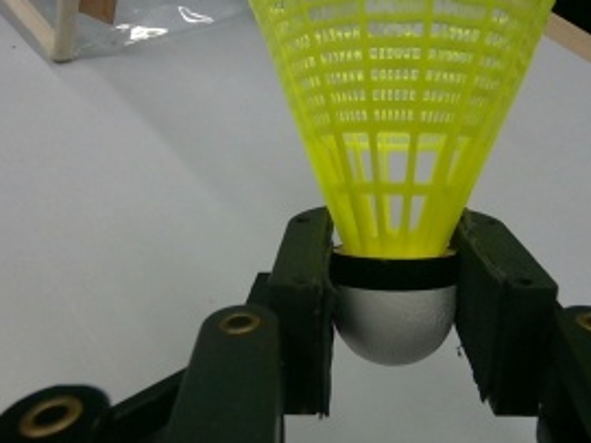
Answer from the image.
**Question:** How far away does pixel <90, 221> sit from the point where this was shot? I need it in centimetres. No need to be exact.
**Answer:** About 21 cm

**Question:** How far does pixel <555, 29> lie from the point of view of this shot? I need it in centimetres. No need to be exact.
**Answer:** About 42 cm

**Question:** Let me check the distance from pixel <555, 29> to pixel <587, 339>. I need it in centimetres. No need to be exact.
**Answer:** About 46 cm

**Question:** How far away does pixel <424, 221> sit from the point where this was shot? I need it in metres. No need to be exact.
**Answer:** About 0.07 m

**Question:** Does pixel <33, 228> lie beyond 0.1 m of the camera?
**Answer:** Yep

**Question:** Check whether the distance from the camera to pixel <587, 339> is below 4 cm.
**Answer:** Nope

